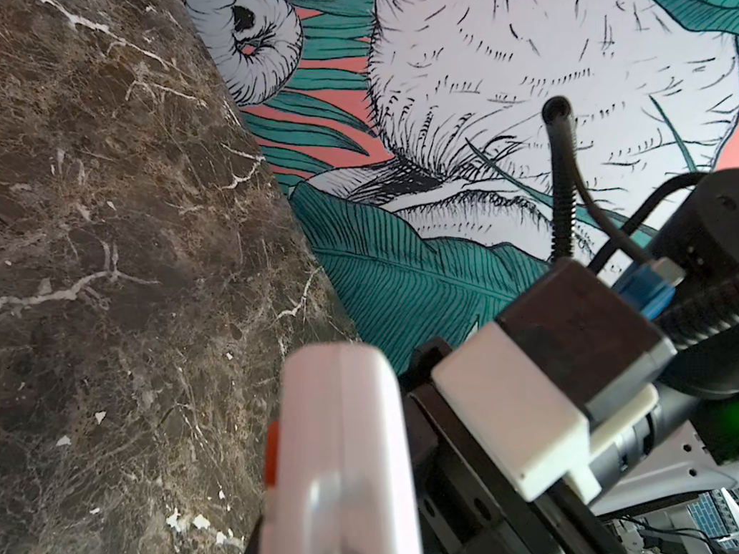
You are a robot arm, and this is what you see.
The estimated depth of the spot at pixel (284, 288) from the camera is 587 millimetres.
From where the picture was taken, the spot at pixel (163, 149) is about 474 millimetres away.
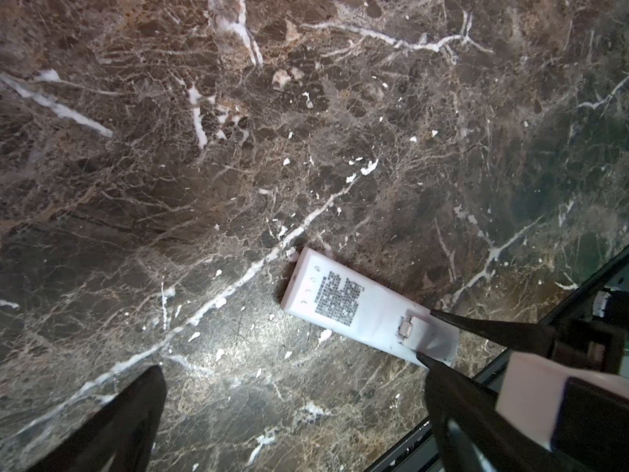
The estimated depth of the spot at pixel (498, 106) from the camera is 313 millimetres.
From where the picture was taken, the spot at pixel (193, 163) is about 177 millimetres away.
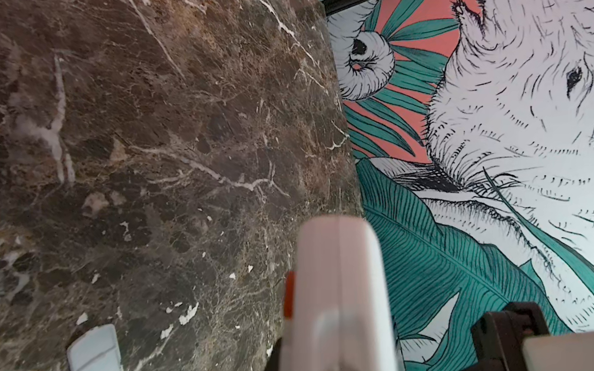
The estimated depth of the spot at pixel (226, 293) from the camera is 312 millimetres.
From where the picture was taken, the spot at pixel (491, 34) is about 705 millimetres away.
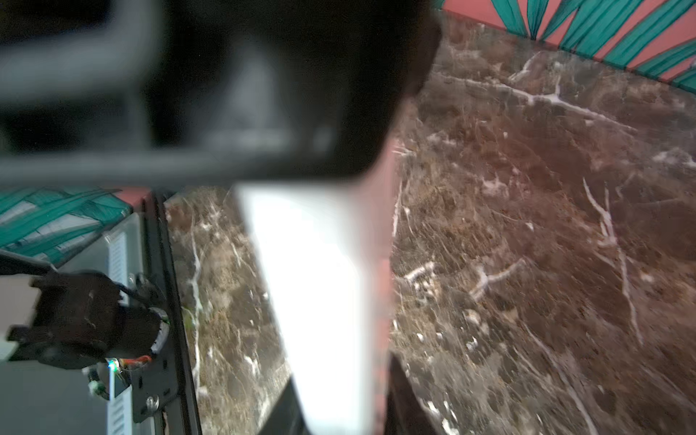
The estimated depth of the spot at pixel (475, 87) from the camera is 399 millimetres.
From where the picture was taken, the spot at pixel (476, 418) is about 226 millimetres away.
